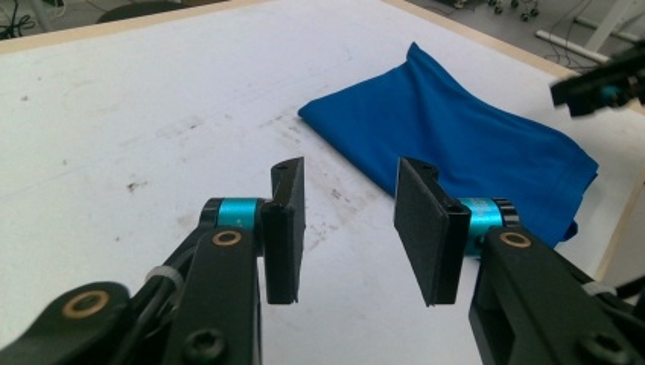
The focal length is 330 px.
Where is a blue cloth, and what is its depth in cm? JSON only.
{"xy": [408, 114], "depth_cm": 32.5}
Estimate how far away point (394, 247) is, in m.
0.224
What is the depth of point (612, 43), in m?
2.231
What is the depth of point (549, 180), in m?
0.276
